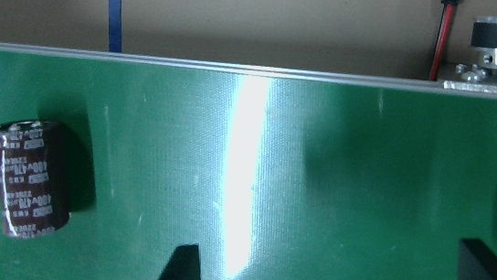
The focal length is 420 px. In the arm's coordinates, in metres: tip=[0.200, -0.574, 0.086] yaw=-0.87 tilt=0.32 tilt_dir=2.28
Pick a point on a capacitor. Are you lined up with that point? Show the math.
Capacitor: pixel (33, 190)
Spot straight below the gripper: (337, 230)
Offset right in the image ≈ -0.135 m
Offset up in the image ≈ 0.014 m
Image right, in the arm's axes = (cos(yaw), sin(yaw)) = (cos(-0.87), sin(-0.87)) = (0.645, -0.764)
Image up, in the arm's axes = (-sin(yaw), cos(yaw)) = (0.764, 0.645)
Move = offset right × image right + offset up × image up = -0.135 × (0.645, -0.764) + 0.014 × (0.764, 0.645) = (-0.076, 0.112) m
Target = tip + move = (0.200, -0.574) + (-0.076, 0.112) = (0.124, -0.462) m
Distance to move = √((-0.076)² + 0.112²) = 0.135 m
Lined up (within 0.02 m)? 0.135 ≥ 0.02, so no
